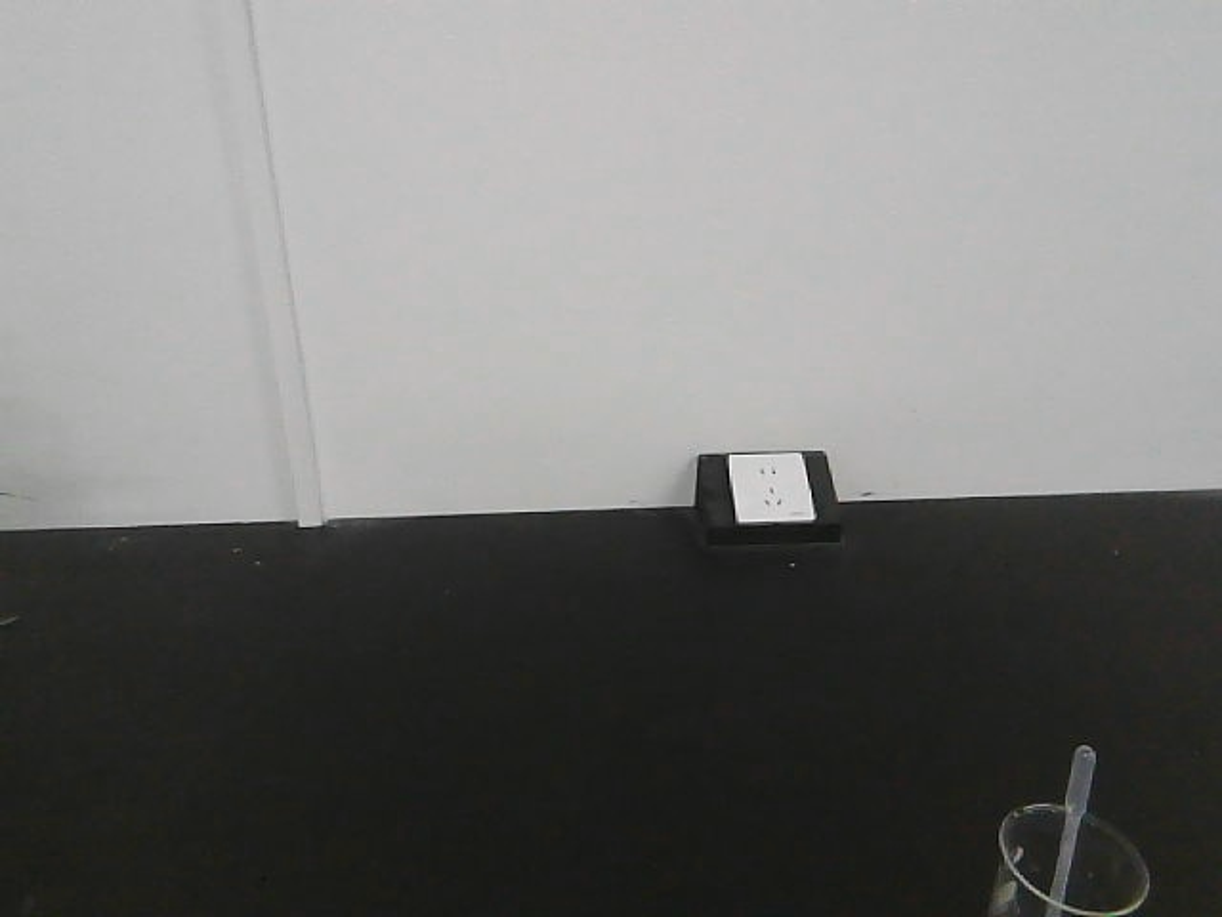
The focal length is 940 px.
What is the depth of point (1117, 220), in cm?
98.9
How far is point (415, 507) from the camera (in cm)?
106.4
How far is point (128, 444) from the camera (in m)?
1.016
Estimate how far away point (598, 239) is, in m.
0.957
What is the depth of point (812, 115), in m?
0.922
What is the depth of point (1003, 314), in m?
1.027
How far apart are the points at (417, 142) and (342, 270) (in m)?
0.149
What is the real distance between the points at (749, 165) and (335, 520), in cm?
58.8
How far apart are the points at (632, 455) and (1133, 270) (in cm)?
57.5
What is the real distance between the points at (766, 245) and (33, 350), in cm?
75.9
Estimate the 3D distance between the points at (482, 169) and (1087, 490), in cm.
78.9
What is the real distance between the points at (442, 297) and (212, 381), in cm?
26.4
